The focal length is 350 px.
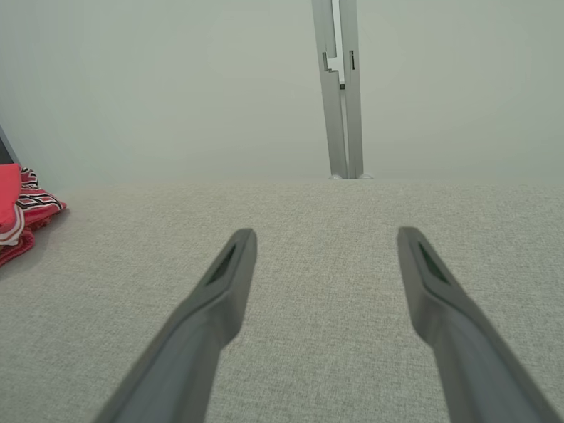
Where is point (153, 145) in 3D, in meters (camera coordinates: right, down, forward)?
(-0.323, -0.166, 0.921)

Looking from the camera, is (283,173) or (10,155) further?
(10,155)

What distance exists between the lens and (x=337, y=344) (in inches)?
9.40

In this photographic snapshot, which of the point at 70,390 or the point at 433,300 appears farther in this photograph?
the point at 70,390

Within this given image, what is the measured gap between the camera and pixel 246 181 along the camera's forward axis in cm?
51.6

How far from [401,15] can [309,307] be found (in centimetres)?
56.6

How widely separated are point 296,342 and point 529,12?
0.64m

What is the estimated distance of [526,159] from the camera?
64.2cm

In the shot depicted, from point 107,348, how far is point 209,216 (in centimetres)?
18.6

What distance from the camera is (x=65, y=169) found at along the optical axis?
1069 mm

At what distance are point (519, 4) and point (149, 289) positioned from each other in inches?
26.80

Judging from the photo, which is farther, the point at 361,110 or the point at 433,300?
the point at 361,110

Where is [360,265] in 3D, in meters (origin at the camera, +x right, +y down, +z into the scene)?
(0.068, 0.048, 0.300)

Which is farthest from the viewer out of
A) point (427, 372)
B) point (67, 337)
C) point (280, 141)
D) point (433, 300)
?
point (280, 141)

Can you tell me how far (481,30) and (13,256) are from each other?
75.5 cm

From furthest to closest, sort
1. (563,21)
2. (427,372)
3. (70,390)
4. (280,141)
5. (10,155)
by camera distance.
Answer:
(10,155) → (280,141) → (563,21) → (70,390) → (427,372)

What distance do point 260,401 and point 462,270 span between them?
18.4 cm

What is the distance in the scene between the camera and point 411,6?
58.7cm

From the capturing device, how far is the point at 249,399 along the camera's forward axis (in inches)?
8.66

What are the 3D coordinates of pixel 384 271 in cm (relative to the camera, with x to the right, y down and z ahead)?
(8.6, 5.1, 28.8)

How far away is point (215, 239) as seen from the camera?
380mm

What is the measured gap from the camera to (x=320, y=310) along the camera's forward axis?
10.51 inches

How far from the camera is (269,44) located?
2.305ft
